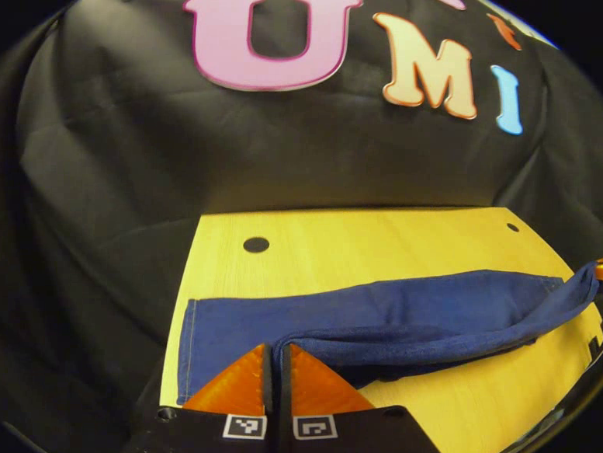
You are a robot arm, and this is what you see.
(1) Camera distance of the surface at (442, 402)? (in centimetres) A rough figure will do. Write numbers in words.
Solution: twenty-one centimetres
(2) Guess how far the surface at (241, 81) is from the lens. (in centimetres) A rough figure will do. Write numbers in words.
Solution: thirty-eight centimetres
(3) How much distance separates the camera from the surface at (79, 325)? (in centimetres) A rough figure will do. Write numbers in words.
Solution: thirty-eight centimetres
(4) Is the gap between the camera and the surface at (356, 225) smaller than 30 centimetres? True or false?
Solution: false
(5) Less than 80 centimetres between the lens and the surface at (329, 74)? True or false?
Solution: true
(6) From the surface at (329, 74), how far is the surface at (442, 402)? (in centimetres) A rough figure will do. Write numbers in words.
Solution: sixty-three centimetres
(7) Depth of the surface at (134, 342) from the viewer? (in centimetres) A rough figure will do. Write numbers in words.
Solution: fifty-seven centimetres
